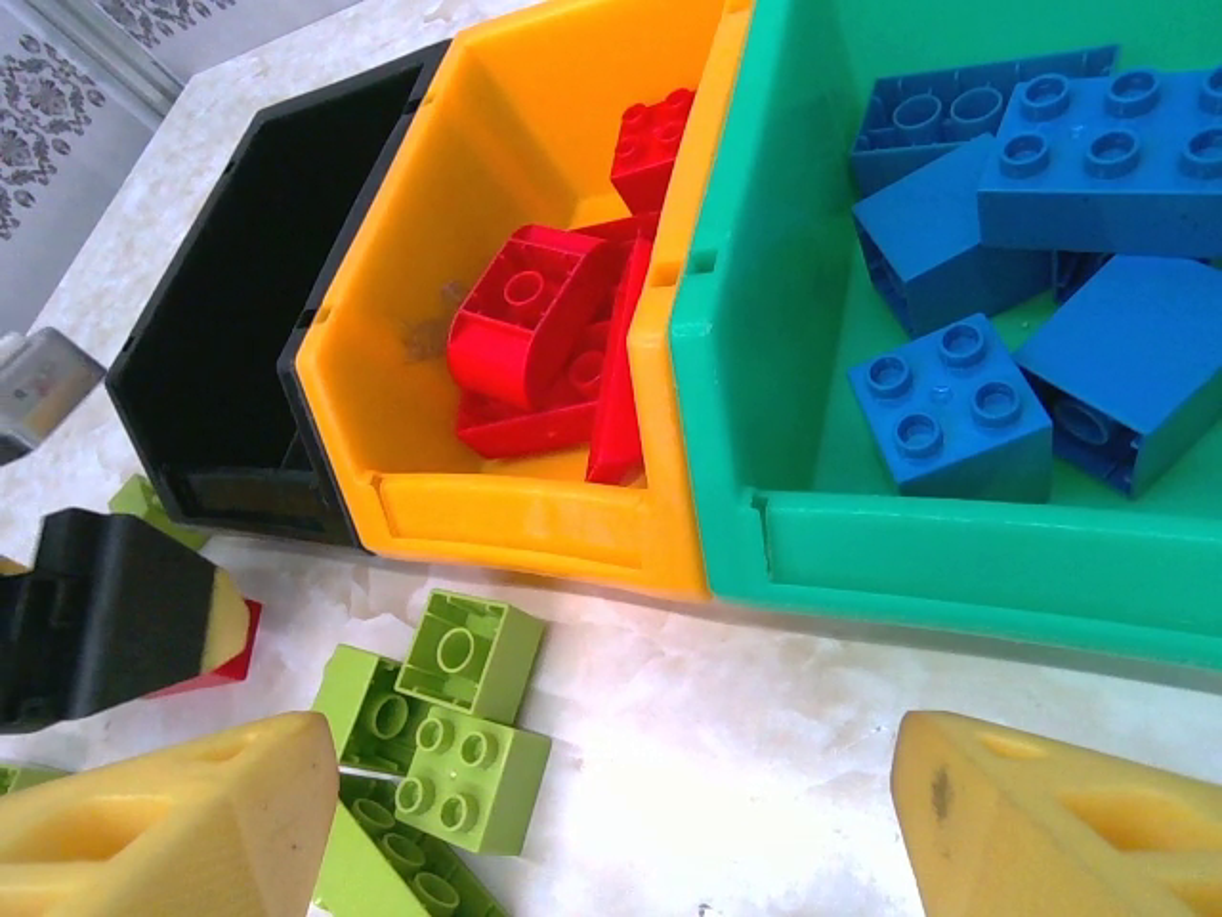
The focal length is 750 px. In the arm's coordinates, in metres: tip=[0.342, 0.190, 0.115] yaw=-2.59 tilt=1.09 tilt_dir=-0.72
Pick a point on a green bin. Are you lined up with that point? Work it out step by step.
Green bin: at (1096, 572)
Spot straight below the gripper: (835, 830)
Offset right in the image ≈ 0.063 m
Offset up in the image ≈ 0.034 m
Image right, in the arm's axes = (cos(yaw), sin(yaw)) = (cos(-2.59), sin(-2.59)) = (-0.852, -0.524)
Image up, in the arm's axes = (-sin(yaw), cos(yaw)) = (0.524, -0.852)
Move = offset right × image right + offset up × image up = 0.063 × (-0.852, -0.524) + 0.034 × (0.524, -0.852) = (-0.036, -0.062) m
New position = tip + move = (0.342, 0.190) + (-0.036, -0.062) = (0.306, 0.128) m
Distance to move = √((-0.036)² + (-0.062)²) = 0.072 m
Lined up (within 0.02 m)? 0.072 ≥ 0.02, so no
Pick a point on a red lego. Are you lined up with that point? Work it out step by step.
Red lego: at (652, 128)
Spot straight below the gripper: (835, 830)
Offset right in the image ≈ -0.014 m
Offset up in the image ≈ 0.208 m
Image right, in the arm's axes = (cos(yaw), sin(yaw)) = (cos(-2.59), sin(-2.59)) = (-0.852, -0.524)
Image up, in the arm's axes = (-sin(yaw), cos(yaw)) = (0.524, -0.852)
Move = offset right × image right + offset up × image up = -0.014 × (-0.852, -0.524) + 0.208 × (0.524, -0.852) = (0.121, -0.170) m
New position = tip + move = (0.342, 0.190) + (0.121, -0.170) = (0.463, 0.020) m
Distance to move = √(0.121² + (-0.170)²) = 0.209 m
Lined up (within 0.02 m)? 0.209 ≥ 0.02, so no
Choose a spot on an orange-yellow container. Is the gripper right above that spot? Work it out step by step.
Orange-yellow container: at (506, 148)
Spot straight below the gripper: (835, 830)
Offset right in the image ≈ -0.068 m
Offset up in the image ≈ 0.226 m
Image right, in the arm's axes = (cos(yaw), sin(yaw)) = (cos(-2.59), sin(-2.59)) = (-0.852, -0.524)
Image up, in the arm's axes = (-sin(yaw), cos(yaw)) = (0.524, -0.852)
Move = offset right × image right + offset up × image up = -0.068 × (-0.852, -0.524) + 0.226 × (0.524, -0.852) = (0.176, -0.157) m
New position = tip + move = (0.342, 0.190) + (0.176, -0.157) = (0.518, 0.033) m
Distance to move = √(0.176² + (-0.157)²) = 0.236 m
Lined up (within 0.02 m)? 0.236 ≥ 0.02, so no
